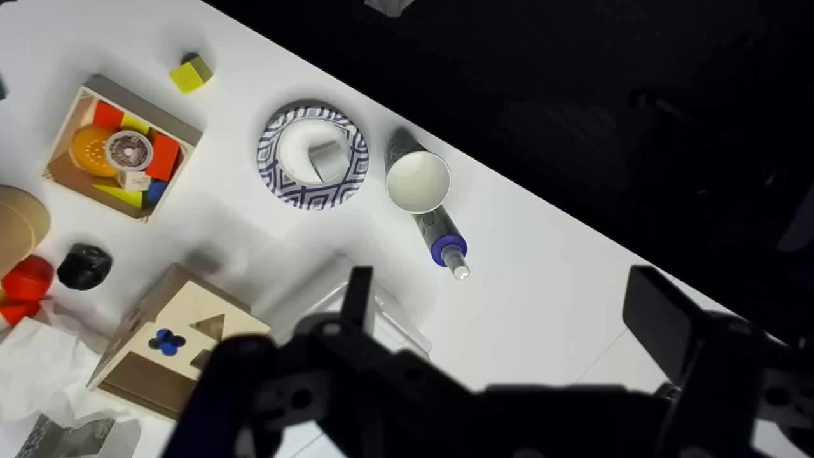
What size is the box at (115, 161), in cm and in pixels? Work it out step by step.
True size ~ 14.7 cm
Edge pixels: (96, 201), (146, 101)
Size in pixels = sqrt((146 - 96)**2 + (201 - 101)**2) = 112 px
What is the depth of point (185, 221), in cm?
68.7
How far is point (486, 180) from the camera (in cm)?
76.3
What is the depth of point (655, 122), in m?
1.689
